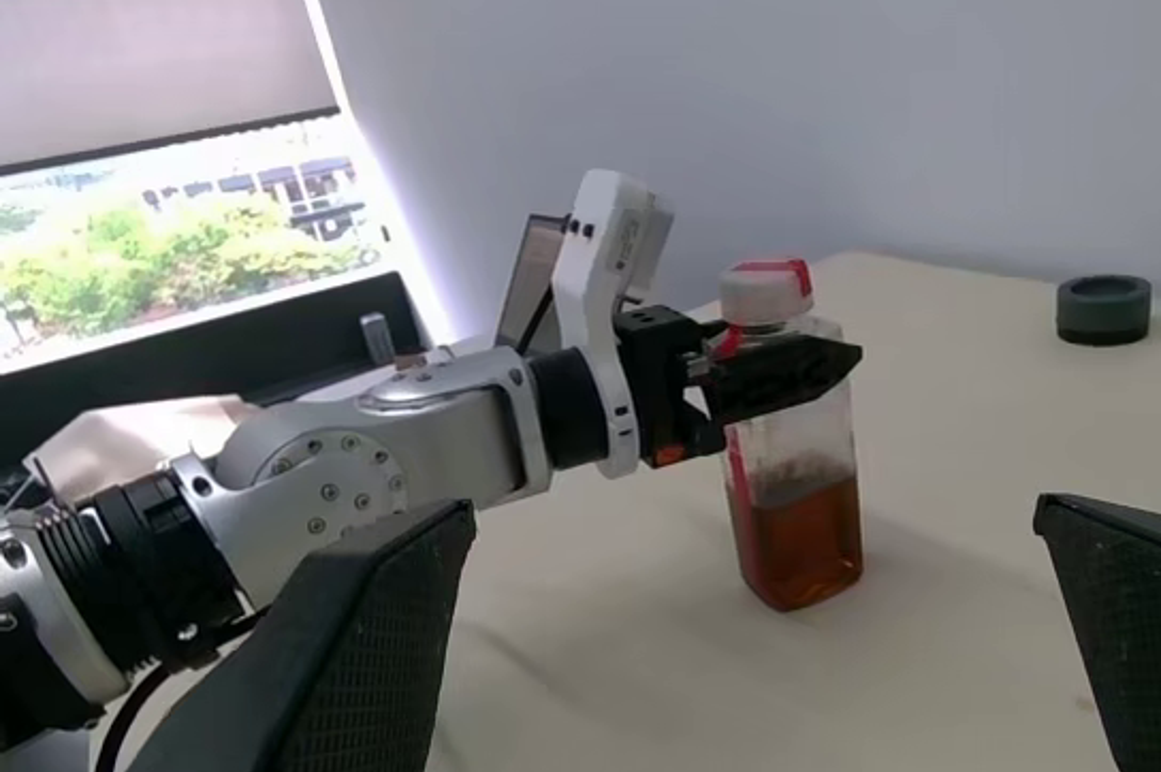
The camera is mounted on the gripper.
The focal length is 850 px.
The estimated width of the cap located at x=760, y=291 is 0.04 metres.
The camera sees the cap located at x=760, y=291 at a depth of 0.35 metres.
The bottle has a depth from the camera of 0.37 metres.
